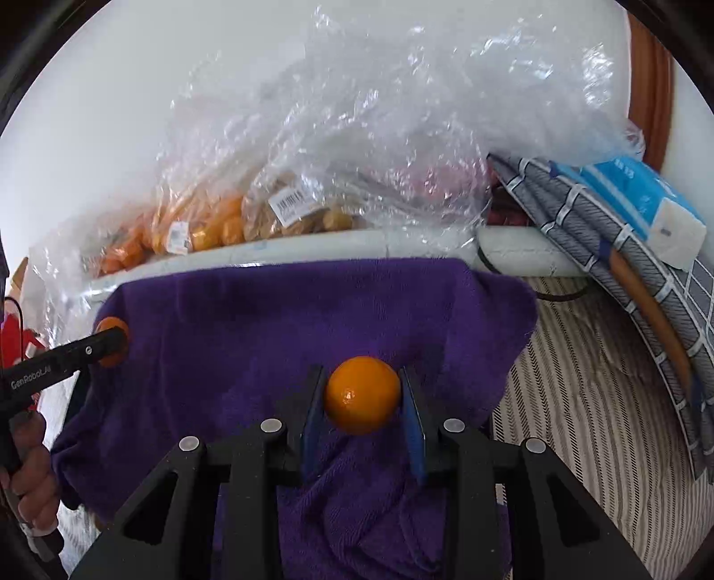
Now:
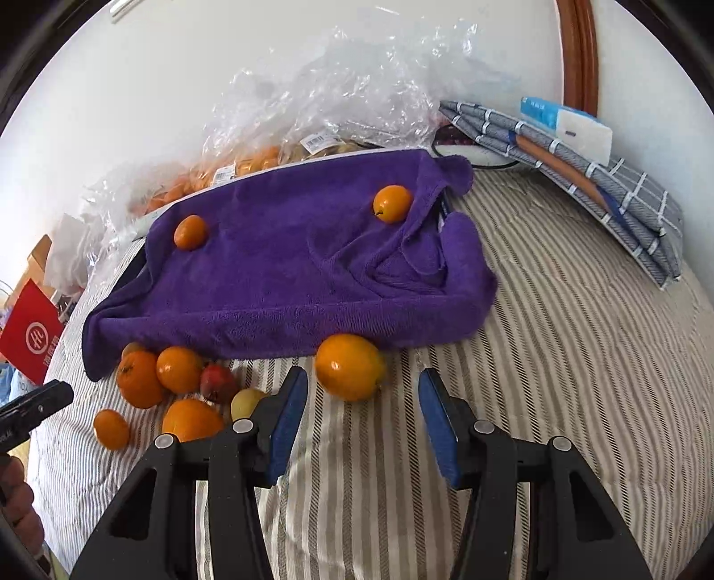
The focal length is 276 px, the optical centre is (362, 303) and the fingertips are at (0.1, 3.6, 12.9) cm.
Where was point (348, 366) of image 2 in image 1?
out of view
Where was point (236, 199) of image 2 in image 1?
[179, 309]
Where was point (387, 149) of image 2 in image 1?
[402, 245]
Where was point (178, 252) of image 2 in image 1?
[121, 381]
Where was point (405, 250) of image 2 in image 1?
[405, 513]
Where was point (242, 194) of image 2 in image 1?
[187, 299]
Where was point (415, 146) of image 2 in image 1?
[449, 243]
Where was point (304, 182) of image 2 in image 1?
[266, 299]
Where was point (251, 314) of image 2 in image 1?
out of view
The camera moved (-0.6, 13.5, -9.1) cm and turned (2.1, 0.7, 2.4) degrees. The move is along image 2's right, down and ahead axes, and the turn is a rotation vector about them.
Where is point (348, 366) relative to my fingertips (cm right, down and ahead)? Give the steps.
Match in image 1: out of view, so can't triangulate
Depth by eye ≈ 12.2 cm
Right of the camera = (x - centre x) · depth / focal length = (348 - 362) · 12.2 / 276 = -0.6 cm
Down from the camera = (y - centre y) · depth / focal length = (366 - 303) · 12.2 / 276 = 2.8 cm
From the fingertips = (right, down, depth) - fingertips = (-0.6, 2.8, 12.2) - (0.1, 3.6, 12.9) = (-0.7, -0.8, -0.7) cm
Between the fingers? yes
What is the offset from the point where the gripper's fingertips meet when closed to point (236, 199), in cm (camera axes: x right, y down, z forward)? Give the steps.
Match in image 1: (179, 309)
Lens distortion: too large to triangulate
Depth by eye ≈ 28.1 cm
Right of the camera ≈ -14.7 cm
Down from the camera ≈ -12.1 cm
From the fingertips = (right, down, depth) - fingertips = (-14.7, -12.1, 28.1) - (0.1, 3.6, 12.9) = (-14.8, -15.7, 15.2) cm
Between the fingers? no
